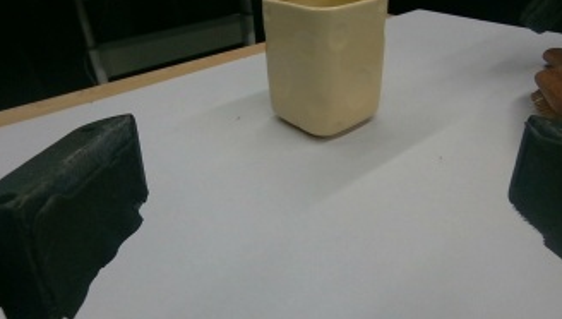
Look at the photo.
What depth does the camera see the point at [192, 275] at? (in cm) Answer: Roughly 21 cm from the viewpoint.
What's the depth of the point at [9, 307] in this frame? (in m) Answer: Roughly 0.06 m.
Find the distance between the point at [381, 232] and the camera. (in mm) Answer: Approximately 224 mm.
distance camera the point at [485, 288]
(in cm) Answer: I'd estimate 19 cm.
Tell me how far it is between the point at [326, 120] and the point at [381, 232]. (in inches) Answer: About 4 in, straight-line.
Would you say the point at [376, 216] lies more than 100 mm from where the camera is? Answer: yes
